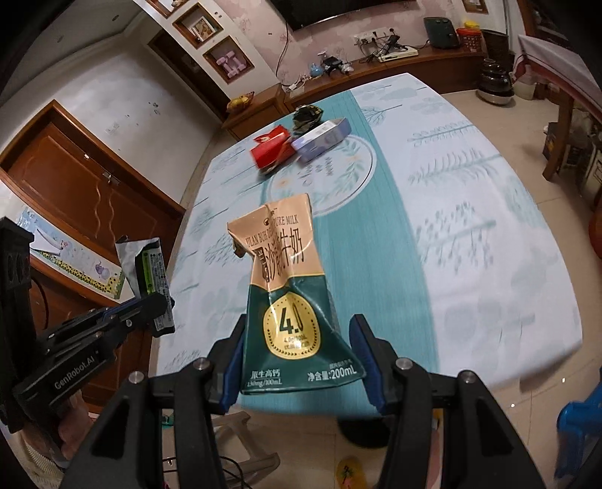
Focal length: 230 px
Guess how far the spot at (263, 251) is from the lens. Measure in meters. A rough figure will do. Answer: 0.11
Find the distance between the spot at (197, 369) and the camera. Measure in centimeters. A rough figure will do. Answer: 7
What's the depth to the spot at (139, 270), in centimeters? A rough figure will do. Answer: 14
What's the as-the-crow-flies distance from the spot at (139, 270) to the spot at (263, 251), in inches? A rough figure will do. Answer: 4
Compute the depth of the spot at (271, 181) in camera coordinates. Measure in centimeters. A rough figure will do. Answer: 41
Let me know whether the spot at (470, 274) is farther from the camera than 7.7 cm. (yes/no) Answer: yes
